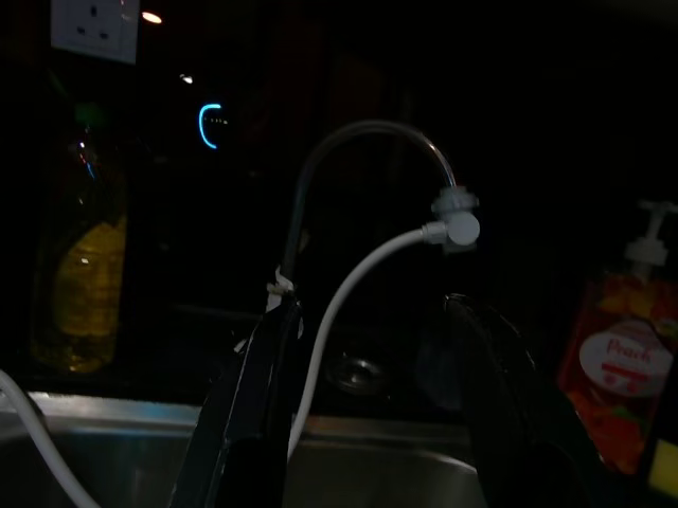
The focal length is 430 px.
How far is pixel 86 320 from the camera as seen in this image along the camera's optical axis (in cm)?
42.4

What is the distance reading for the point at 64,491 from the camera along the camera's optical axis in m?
0.368

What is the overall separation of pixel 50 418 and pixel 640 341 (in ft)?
1.818

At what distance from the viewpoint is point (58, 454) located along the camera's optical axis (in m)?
0.362

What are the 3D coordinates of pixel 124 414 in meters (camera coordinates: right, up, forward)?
(-0.202, -0.162, 0.400)

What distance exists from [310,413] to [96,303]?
24.4 cm

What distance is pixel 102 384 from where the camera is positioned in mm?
416

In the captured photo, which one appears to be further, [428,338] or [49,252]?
[428,338]

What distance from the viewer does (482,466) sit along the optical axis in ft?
0.259

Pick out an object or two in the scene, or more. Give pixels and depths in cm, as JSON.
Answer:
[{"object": "tap", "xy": [371, 127], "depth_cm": 40.8}]

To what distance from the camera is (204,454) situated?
6.2 centimetres

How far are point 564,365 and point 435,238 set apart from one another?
8.17 inches

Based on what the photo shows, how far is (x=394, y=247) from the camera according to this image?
38.2cm

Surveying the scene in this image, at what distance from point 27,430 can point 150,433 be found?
9.9 centimetres

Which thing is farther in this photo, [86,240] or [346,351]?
[346,351]

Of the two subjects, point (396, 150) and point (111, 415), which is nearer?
point (111, 415)

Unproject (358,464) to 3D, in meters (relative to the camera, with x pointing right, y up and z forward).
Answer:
(0.021, -0.232, 0.444)

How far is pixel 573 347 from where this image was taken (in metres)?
0.434
